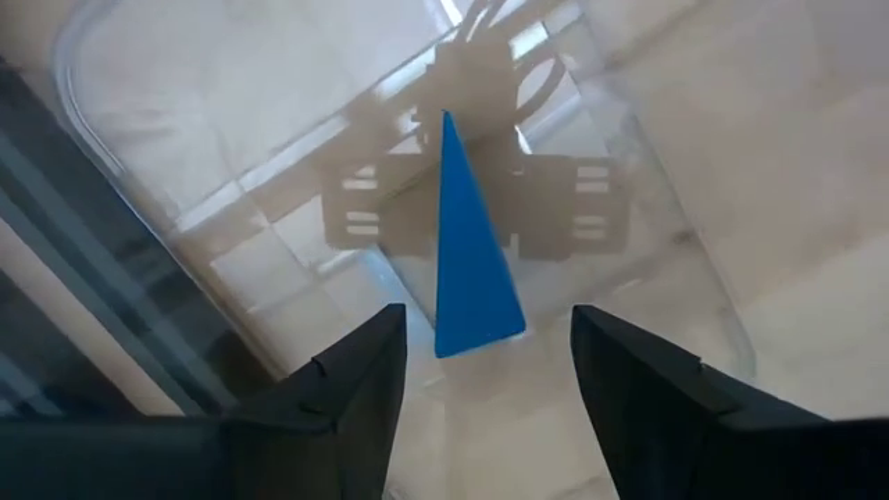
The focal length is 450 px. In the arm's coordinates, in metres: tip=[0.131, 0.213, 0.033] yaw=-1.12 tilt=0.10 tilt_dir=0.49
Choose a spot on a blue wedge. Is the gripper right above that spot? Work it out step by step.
Blue wedge: at (466, 264)
Where the gripper would land: (486, 319)
Error right in the picture ~ -0.006 m
Error up in the picture ~ 0.015 m
Picture right, in the arm's axes = (cos(yaw), sin(yaw)) = (cos(-1.12), sin(-1.12)) = (0.436, -0.900)
Picture up, in the arm's axes = (-sin(yaw), cos(yaw)) = (0.900, 0.436)
Move = error right * picture right + error up * picture up = -0.006 * (0.436, -0.900) + 0.015 * (0.900, 0.436) = (0.011, 0.012) m
New position = tip + move = (0.131, 0.213) + (0.011, 0.012) = (0.142, 0.225) m
Distance to move = sqrt(0.011**2 + 0.012**2) = 0.016 m
Lined up (within 0.02 m)? 0.016 < 0.02, so yes
